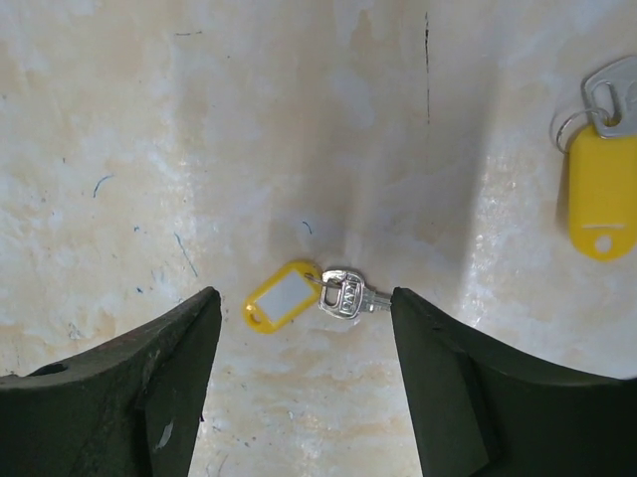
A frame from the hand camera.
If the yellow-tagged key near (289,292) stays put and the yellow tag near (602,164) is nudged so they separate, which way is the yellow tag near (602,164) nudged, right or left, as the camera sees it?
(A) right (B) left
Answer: (A)
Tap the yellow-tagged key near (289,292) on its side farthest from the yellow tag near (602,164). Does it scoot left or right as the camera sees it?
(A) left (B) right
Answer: (B)
